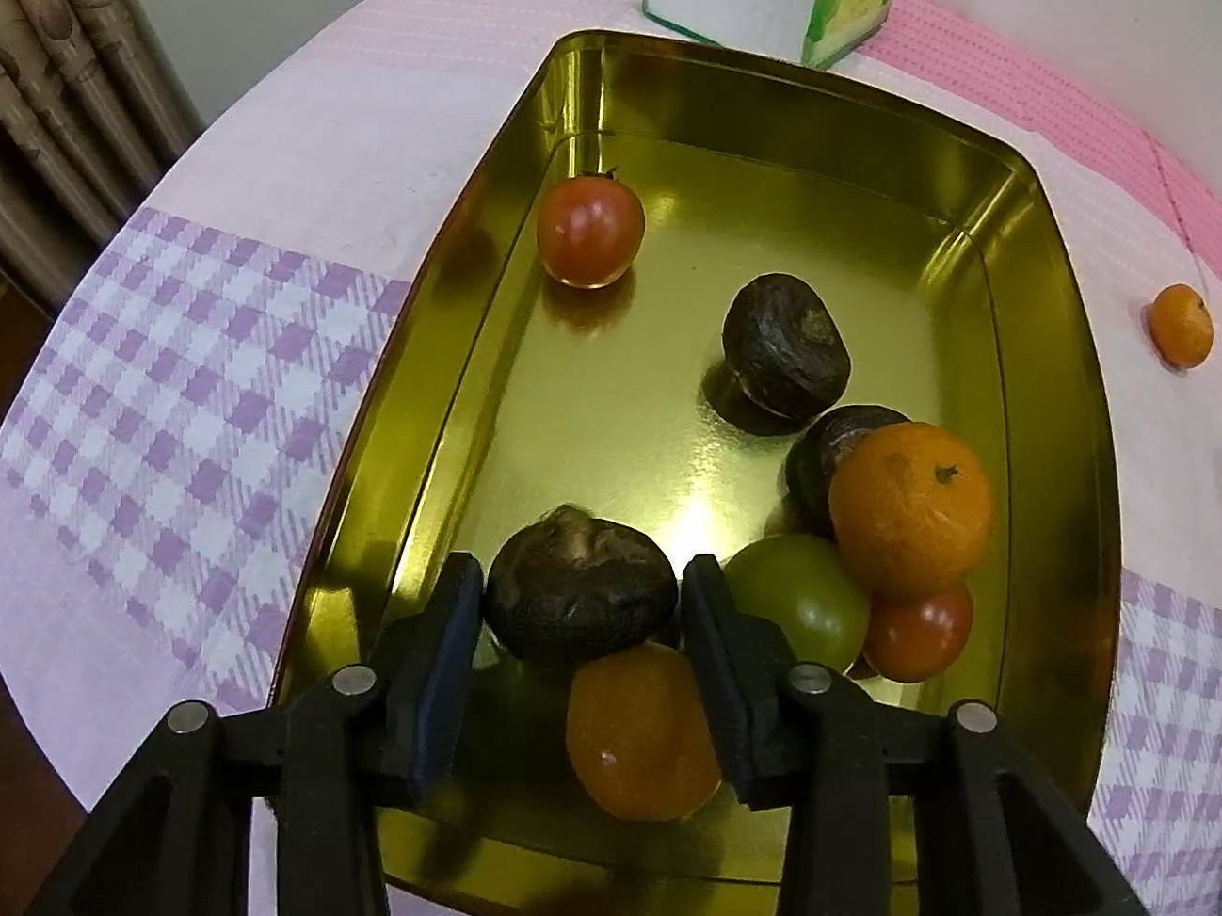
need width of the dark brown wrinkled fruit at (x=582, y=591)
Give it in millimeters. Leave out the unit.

37

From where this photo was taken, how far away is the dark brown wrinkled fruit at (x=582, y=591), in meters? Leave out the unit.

0.10

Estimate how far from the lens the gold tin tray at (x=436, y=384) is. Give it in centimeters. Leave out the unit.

14

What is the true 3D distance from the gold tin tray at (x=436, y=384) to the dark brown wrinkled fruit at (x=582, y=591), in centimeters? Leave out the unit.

7

